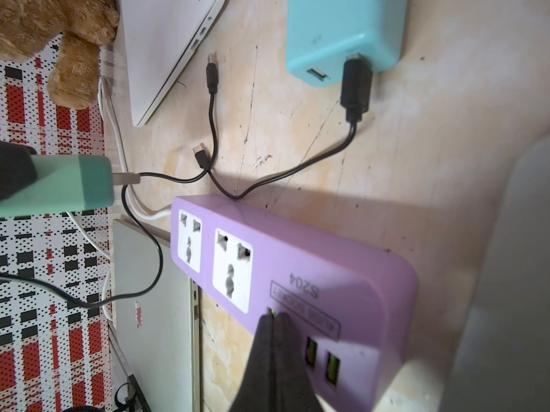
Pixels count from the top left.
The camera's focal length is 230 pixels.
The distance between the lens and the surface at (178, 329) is 22.5 cm.
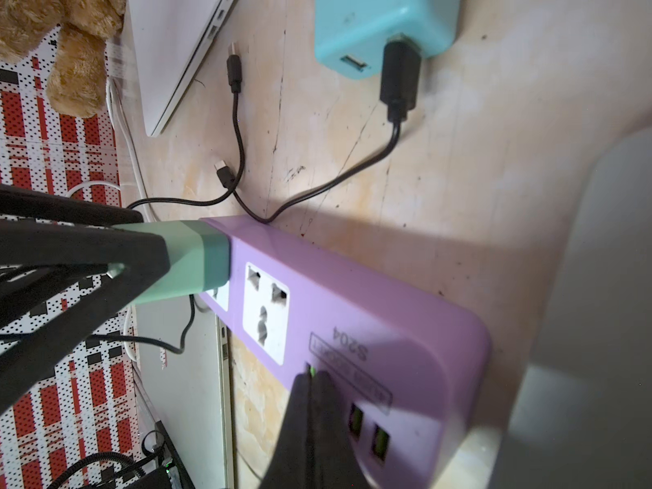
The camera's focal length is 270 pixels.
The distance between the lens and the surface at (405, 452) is 7.7 cm.
